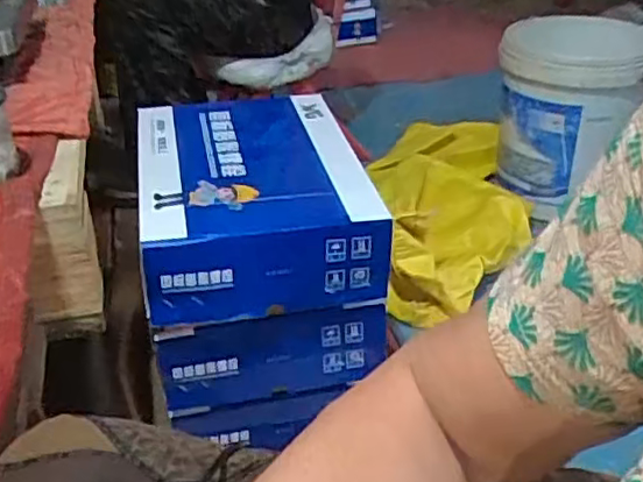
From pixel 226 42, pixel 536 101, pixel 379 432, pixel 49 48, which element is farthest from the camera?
pixel 226 42

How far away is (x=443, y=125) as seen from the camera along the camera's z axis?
6.377 feet

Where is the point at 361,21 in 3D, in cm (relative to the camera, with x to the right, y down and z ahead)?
(14.7, -80.5, 264.8)

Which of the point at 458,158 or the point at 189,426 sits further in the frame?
the point at 458,158

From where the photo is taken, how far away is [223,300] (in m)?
0.84

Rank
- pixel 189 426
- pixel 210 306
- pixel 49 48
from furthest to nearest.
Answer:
pixel 49 48, pixel 189 426, pixel 210 306

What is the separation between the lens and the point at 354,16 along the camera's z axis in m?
2.59

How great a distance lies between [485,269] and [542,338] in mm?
1037

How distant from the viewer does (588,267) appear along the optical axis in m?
0.29

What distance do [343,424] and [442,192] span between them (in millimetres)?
1241

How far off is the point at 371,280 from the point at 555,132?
0.78 m

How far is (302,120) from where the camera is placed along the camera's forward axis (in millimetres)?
1085

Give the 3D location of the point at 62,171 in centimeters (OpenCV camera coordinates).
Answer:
(-27.6, -7.4, 76.1)

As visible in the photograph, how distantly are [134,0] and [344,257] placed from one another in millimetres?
950

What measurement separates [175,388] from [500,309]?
0.64 meters

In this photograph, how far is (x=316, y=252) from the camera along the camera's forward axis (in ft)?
2.72

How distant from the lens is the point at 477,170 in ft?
5.72

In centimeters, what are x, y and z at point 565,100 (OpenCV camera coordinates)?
(48.2, -27.7, 144.0)

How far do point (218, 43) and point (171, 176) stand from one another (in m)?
0.78

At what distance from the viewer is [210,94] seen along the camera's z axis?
5.668 feet

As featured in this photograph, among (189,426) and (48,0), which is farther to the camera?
(48,0)

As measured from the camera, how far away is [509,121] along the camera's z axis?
155.3cm

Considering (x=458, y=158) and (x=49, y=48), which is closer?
(x=49, y=48)
